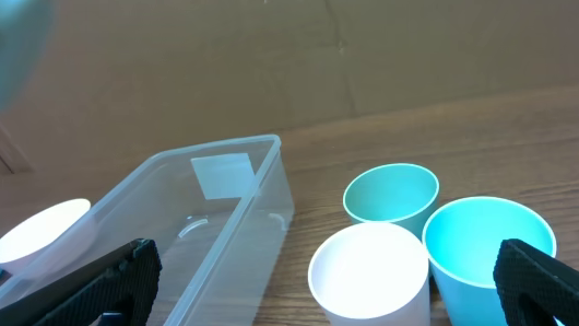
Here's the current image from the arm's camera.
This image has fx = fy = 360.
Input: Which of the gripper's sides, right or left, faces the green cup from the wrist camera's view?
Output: right
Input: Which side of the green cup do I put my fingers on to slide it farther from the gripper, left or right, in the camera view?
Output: left
